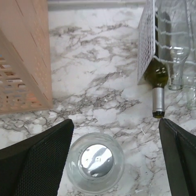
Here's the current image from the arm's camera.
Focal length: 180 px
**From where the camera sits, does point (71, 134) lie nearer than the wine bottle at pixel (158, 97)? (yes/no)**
Yes

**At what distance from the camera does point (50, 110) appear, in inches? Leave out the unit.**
17.2

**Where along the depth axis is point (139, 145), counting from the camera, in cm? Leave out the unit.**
41.1

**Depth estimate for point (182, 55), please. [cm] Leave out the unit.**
32.7

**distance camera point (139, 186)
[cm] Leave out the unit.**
38.0

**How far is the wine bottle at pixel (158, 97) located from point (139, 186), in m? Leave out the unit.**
0.204

